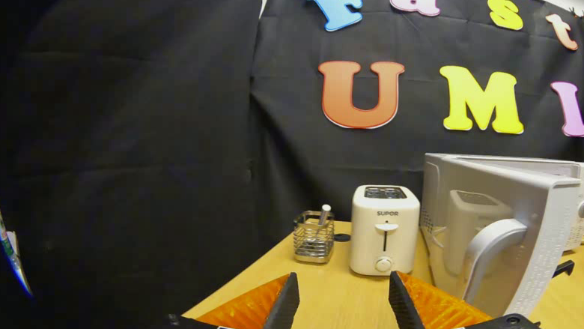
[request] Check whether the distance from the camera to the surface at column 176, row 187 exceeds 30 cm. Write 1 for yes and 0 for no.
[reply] 1
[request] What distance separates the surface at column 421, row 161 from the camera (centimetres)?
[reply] The camera is 72.2 cm from the surface at column 421, row 161.
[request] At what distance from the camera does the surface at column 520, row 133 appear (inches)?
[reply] Roughly 22.9 in from the viewpoint.
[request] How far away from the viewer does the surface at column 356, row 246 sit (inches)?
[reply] It's about 15.2 in away.
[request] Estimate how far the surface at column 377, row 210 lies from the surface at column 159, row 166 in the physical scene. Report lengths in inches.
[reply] approx 22.4 in
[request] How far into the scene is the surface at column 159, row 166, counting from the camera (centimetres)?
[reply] About 59.7 cm from the camera.
